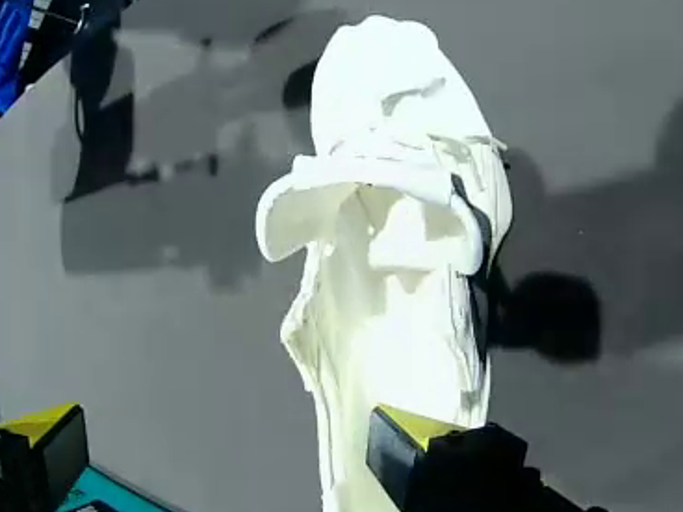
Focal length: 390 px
the point at x=429, y=145 distance to camera (inches): 6.9
the point at x=340, y=486 camera range (inches): 6.3
farther from lens, the point at x=88, y=130 or the point at x=327, y=347: point at x=88, y=130
sensor-to-point at x=297, y=71 distance (inches): 11.0
dist the point at x=140, y=245 to the point at x=340, y=486 (inches): 11.6
estimated depth of the point at x=140, y=245 (inches): 13.6
